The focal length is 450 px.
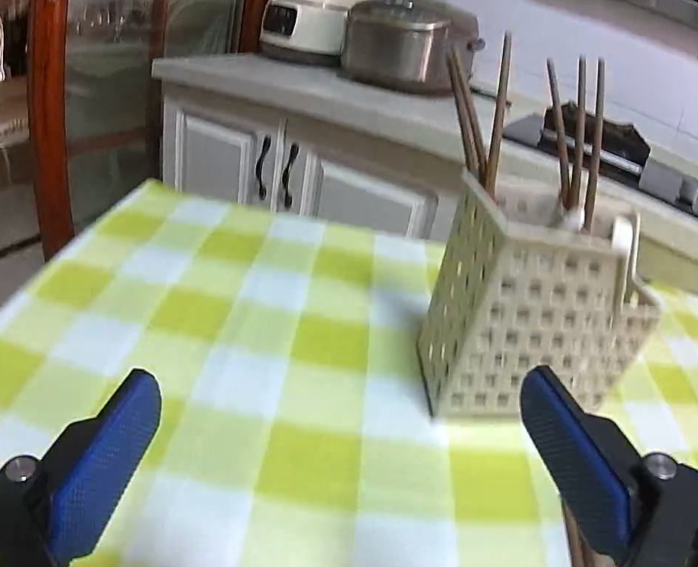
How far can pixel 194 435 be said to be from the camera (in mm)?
253

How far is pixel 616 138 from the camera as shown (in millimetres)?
698

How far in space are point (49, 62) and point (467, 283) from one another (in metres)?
1.003

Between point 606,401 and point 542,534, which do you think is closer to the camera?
point 542,534

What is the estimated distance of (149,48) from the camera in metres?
1.029

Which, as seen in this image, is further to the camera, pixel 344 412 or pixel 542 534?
pixel 344 412

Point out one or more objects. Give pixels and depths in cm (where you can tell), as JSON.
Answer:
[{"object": "steel pot", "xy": [406, 45], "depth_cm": 81.2}, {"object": "glass sliding door", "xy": [138, 23]}, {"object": "green-and-white checked tablecloth", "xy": [270, 463], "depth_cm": 24.7}, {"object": "white rice cooker", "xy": [307, 20], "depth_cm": 94.8}, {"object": "kitchen counter", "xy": [285, 82], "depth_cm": 79.6}, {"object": "cream perforated utensil basket", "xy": [534, 324], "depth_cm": 24.9}]

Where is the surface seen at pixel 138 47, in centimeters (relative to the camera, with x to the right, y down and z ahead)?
(-56.6, -62.3, 99.9)

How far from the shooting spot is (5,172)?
1.859 m

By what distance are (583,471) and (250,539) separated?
0.608ft

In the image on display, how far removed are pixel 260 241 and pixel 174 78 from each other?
658 mm

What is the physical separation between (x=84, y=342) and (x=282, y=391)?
0.151 meters

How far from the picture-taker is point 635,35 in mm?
836

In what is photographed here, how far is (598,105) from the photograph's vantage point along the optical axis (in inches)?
10.12

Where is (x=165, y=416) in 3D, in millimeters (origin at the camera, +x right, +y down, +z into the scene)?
(-114, 85, 259)

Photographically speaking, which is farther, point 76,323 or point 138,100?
point 138,100

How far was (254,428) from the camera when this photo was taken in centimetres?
26.7

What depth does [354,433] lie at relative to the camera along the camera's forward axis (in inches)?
10.95
